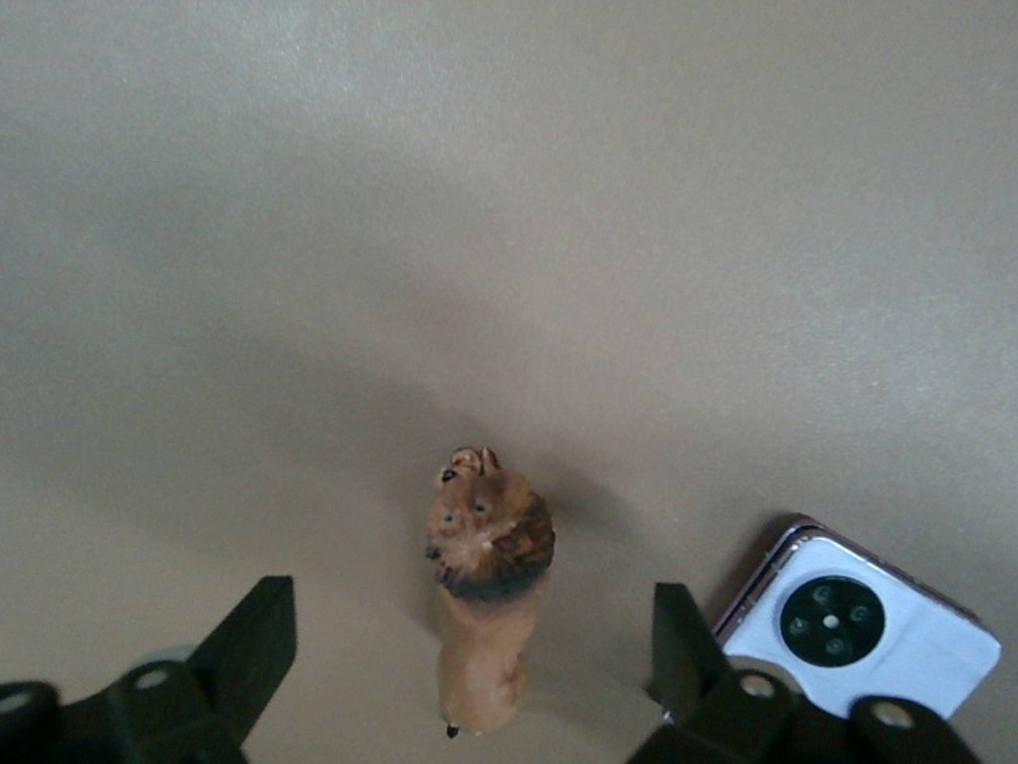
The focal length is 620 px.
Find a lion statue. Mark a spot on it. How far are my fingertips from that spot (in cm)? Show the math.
Where the fingertips would meet: at (475, 622), depth ≈ 16.4 cm
Lion statue: at (484, 613), depth ≈ 15.8 cm
Ahead = object depth - fingertip depth = 15.8 - 16.4 = -0.6 cm
Right of the fingertips ≈ 0.3 cm
Down from the fingertips ≈ -0.5 cm
Total distance = √(ahead² + right² + down²) = √((-0.6)² + 0.3² + (-0.5)²) = 0.8 cm
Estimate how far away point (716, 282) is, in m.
0.19
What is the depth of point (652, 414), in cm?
20.2
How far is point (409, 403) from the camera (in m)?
0.21
